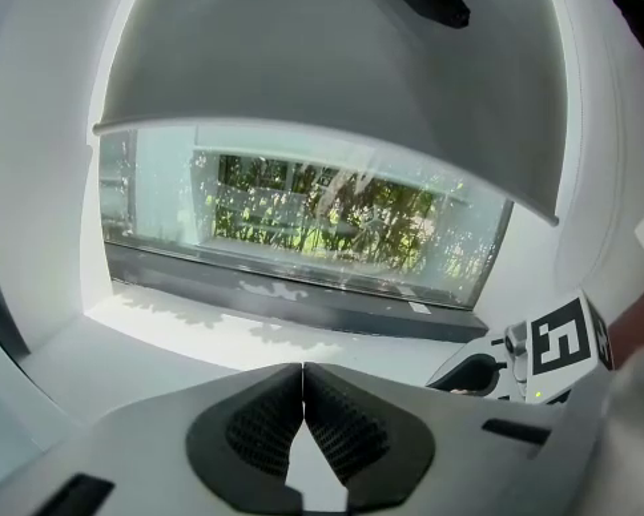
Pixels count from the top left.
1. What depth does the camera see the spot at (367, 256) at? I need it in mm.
500
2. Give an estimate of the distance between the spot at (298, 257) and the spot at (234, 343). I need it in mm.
276
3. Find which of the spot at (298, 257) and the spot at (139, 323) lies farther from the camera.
spot at (298, 257)
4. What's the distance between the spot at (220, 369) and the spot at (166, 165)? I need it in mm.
551
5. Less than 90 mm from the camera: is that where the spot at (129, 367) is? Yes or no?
no
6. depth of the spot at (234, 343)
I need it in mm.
283
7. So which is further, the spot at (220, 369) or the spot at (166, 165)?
spot at (166, 165)
